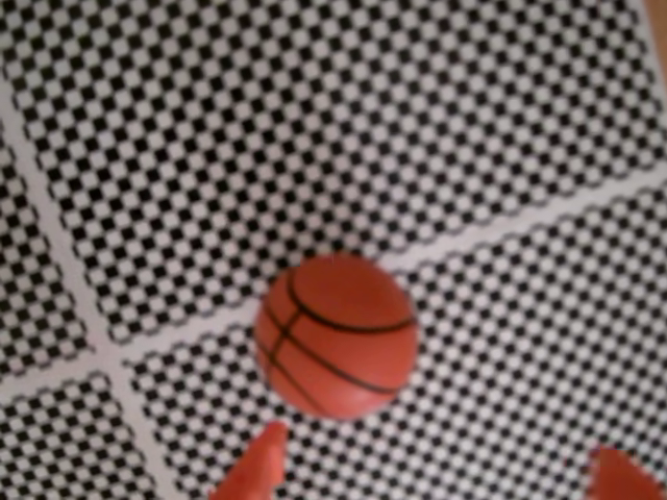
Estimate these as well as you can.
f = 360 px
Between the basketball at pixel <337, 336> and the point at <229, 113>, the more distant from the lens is the point at <229, 113>.
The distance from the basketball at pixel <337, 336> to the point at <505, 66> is 14 centimeters.
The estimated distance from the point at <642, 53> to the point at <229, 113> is 19 centimeters.
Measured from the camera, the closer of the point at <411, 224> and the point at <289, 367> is the point at <289, 367>.
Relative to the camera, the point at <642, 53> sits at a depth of 16 centimeters.
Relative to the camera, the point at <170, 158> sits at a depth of 16 centimeters.
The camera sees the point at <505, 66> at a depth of 16 centimeters.
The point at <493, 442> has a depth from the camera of 18 centimeters.
